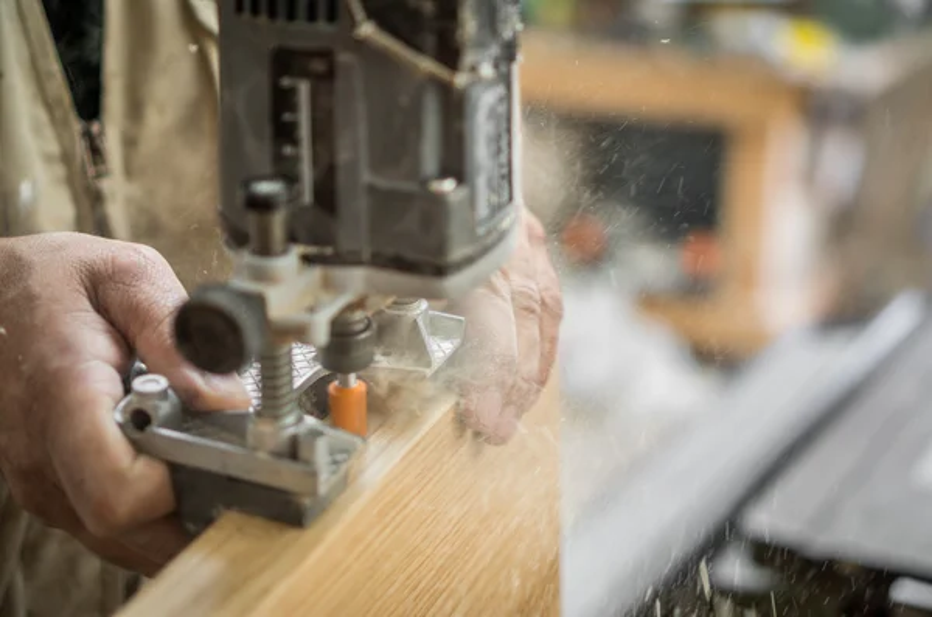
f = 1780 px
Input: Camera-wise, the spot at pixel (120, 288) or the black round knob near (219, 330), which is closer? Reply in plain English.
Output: The black round knob near (219, 330), it seems.
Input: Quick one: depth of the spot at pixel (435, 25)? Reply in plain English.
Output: Roughly 594mm from the viewpoint.
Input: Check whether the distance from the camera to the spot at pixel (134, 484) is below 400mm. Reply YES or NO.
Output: NO
